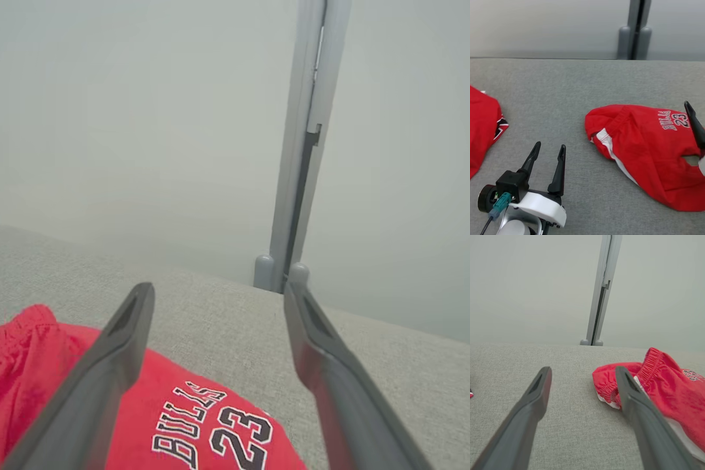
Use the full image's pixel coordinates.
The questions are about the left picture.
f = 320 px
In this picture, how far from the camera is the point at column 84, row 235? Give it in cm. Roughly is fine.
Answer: 85 cm
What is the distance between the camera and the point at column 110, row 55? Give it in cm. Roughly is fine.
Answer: 62 cm
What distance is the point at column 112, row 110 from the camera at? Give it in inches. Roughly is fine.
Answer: 26 in
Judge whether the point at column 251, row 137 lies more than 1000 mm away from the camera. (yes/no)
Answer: No
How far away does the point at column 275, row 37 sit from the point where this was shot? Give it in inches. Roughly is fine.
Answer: 21 in
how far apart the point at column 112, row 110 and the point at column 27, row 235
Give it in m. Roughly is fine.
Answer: 0.34 m
